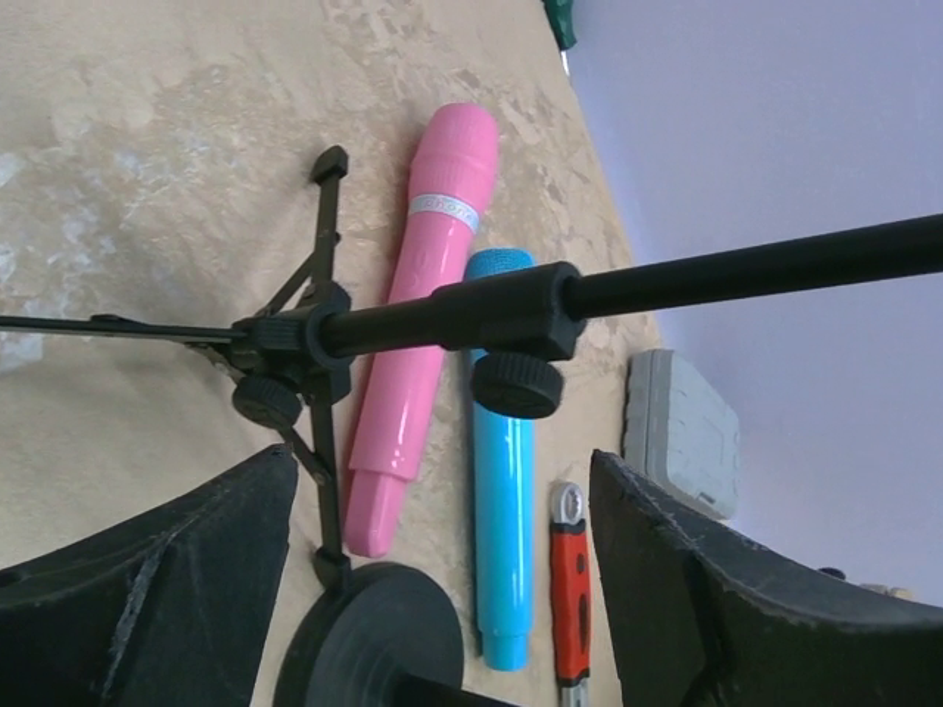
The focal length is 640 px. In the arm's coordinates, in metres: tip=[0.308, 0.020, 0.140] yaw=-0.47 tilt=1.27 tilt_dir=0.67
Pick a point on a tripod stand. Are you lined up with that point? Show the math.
Tripod stand: at (516, 315)
Going straight down, the gripper lands at: (159, 471)
Offset right in the image ≈ 0.003 m
Offset up in the image ≈ 0.033 m
Image right, in the arm's axes = (cos(yaw), sin(yaw)) = (cos(-0.47), sin(-0.47)) = (0.892, -0.453)
Image up, in the arm's axes = (-sin(yaw), cos(yaw)) = (0.453, 0.892)
Move = offset right × image right + offset up × image up = 0.003 × (0.892, -0.453) + 0.033 × (0.453, 0.892) = (0.018, 0.028) m
Goal = tip + move = (0.308, 0.020) + (0.018, 0.028) = (0.326, 0.048) m
Distance to move = √(0.018² + 0.028²) = 0.033 m
Lined up (within 0.02 m)? 0.033 ≥ 0.02, so no
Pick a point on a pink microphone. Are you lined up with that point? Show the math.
Pink microphone: at (456, 155)
Going straight down, the gripper lands at: (159, 471)
Offset right in the image ≈ 0.120 m
Offset up in the image ≈ 0.165 m
Image right, in the arm's axes = (cos(yaw), sin(yaw)) = (cos(-0.47), sin(-0.47)) = (0.892, -0.453)
Image up, in the arm's axes = (-sin(yaw), cos(yaw)) = (0.453, 0.892)
Move = offset right × image right + offset up × image up = 0.120 × (0.892, -0.453) + 0.165 × (0.453, 0.892) = (0.182, 0.093) m
Goal = tip + move = (0.308, 0.020) + (0.182, 0.093) = (0.490, 0.113) m
Distance to move = √(0.182² + 0.093²) = 0.204 m
Lined up (within 0.02 m)? 0.204 ≥ 0.02, so no
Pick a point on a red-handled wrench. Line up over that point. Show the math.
Red-handled wrench: at (569, 538)
Going straight down, the gripper lands at: (159, 471)
Offset right in the image ≈ 0.281 m
Offset up in the image ≈ -0.037 m
Image right, in the arm's axes = (cos(yaw), sin(yaw)) = (cos(-0.47), sin(-0.47)) = (0.892, -0.453)
Image up, in the arm's axes = (-sin(yaw), cos(yaw)) = (0.453, 0.892)
Move = offset right × image right + offset up × image up = 0.281 × (0.892, -0.453) + (-0.037) × (0.453, 0.892) = (0.234, -0.160) m
Goal = tip + move = (0.308, 0.020) + (0.234, -0.160) = (0.542, -0.140) m
Distance to move = √(0.234² + (-0.160)²) = 0.283 m
Lined up to begin with (within 0.02 m)? 0.283 ≥ 0.02, so no
